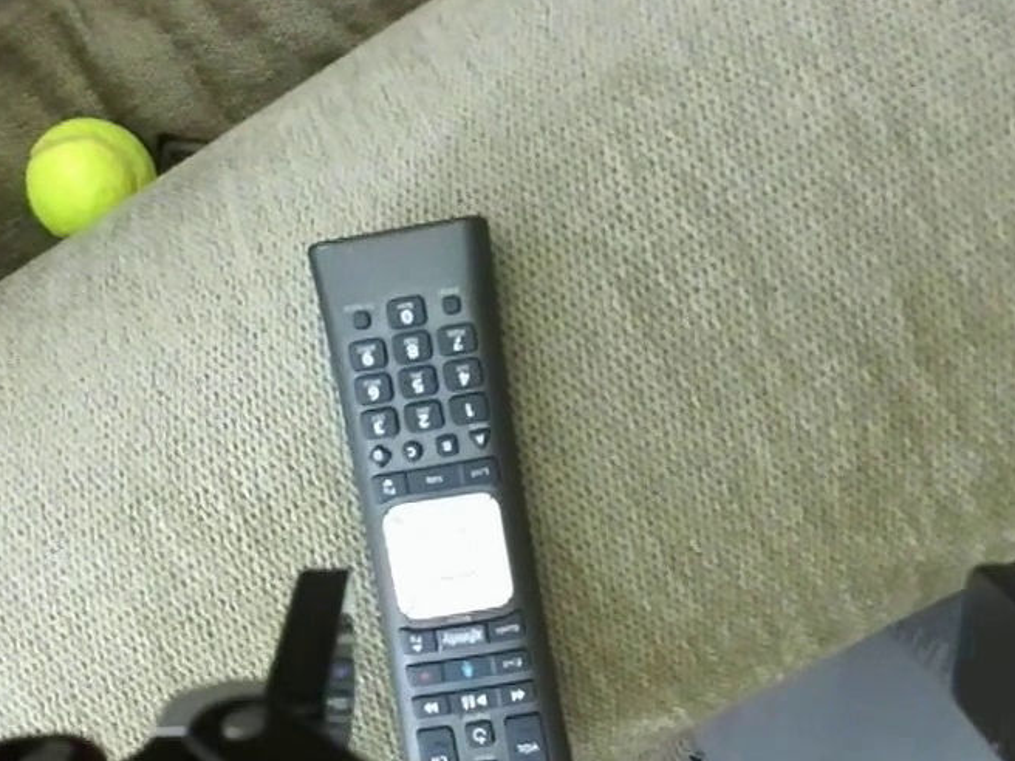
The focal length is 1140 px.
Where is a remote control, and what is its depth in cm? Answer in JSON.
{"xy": [403, 280], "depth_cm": 30.9}
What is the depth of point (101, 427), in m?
0.360
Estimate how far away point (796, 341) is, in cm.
32.9
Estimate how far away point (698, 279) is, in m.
0.328
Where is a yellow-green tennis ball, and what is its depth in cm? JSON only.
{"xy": [93, 169], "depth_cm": 52.2}
